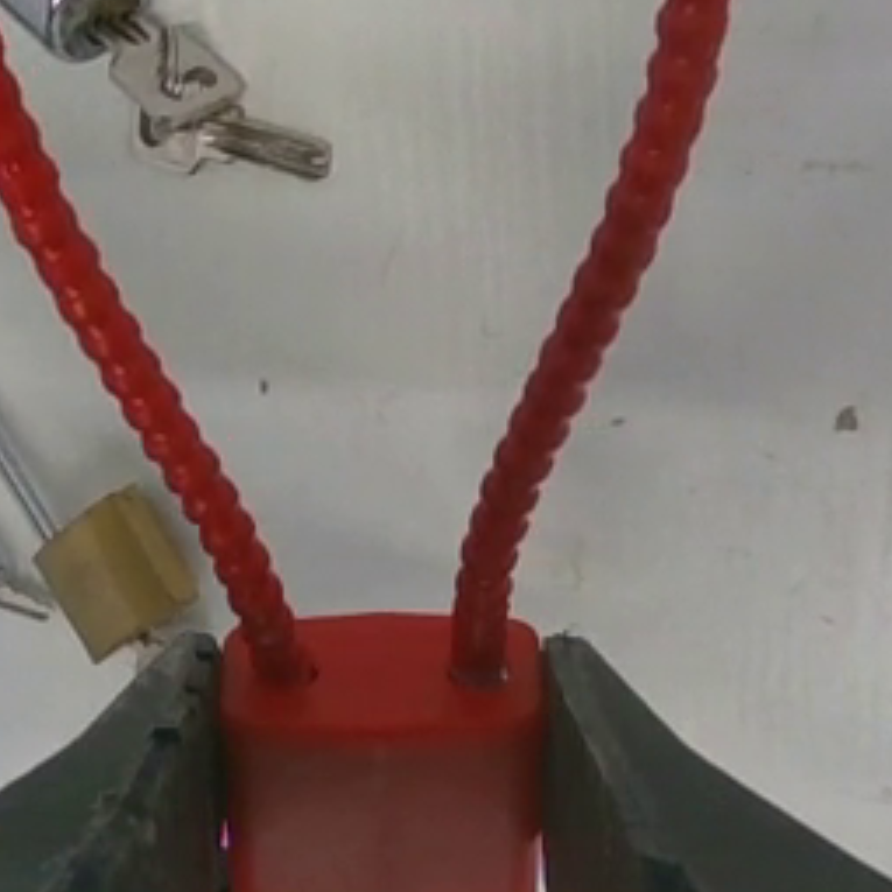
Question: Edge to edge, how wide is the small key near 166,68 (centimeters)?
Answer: 2.2

